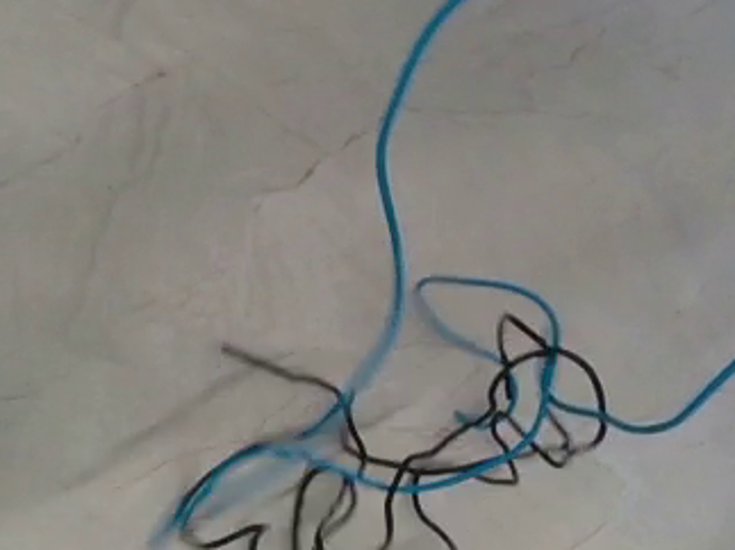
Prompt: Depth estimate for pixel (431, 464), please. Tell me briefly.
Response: In camera coordinates, pixel (431, 464) has a depth of 27.3 cm.

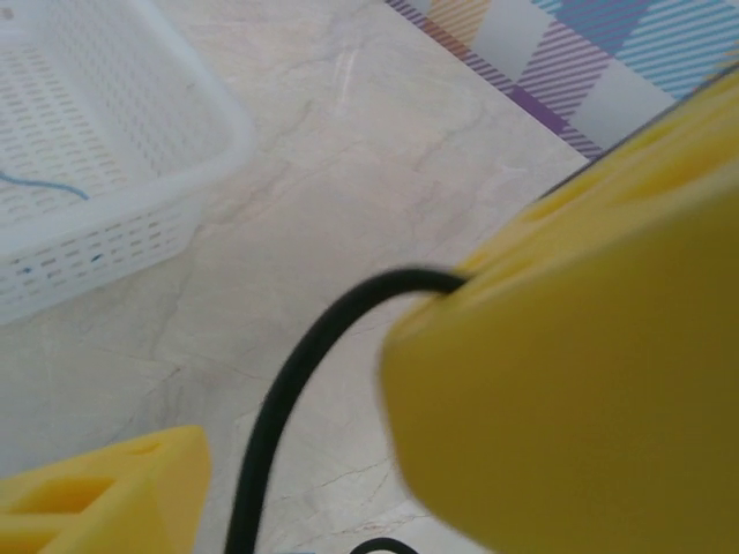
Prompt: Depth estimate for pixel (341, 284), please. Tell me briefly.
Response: In camera coordinates, pixel (341, 284) has a depth of 32.7 cm.

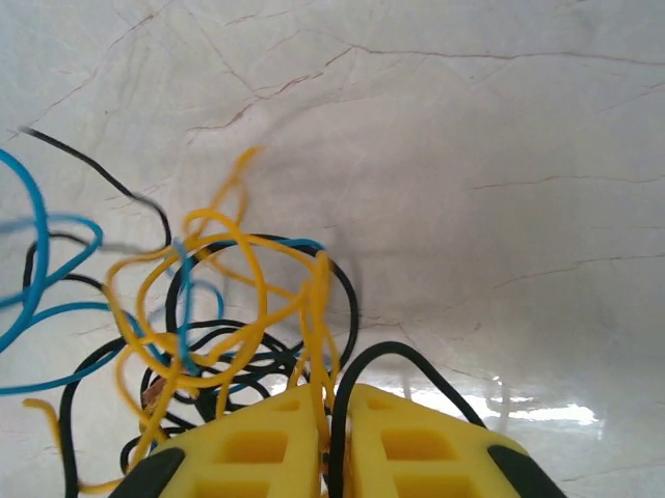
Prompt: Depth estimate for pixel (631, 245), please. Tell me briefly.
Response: In camera coordinates, pixel (631, 245) has a depth of 10.1 cm.

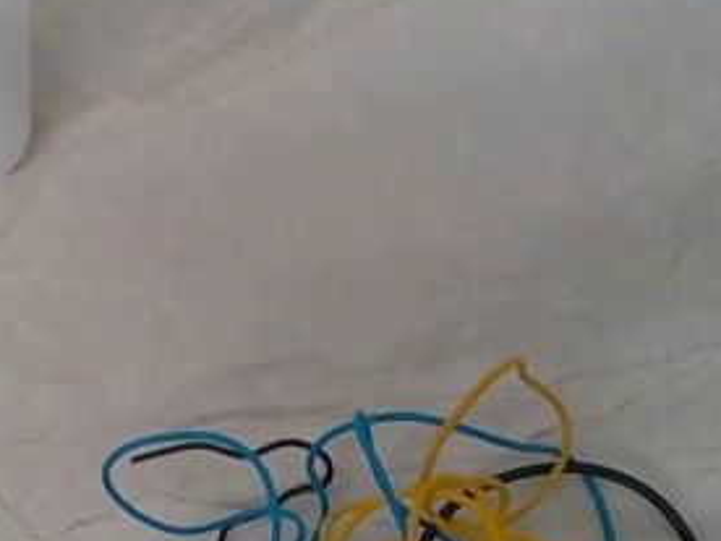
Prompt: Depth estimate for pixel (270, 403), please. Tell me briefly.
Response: In camera coordinates, pixel (270, 403) has a depth of 25.7 cm.

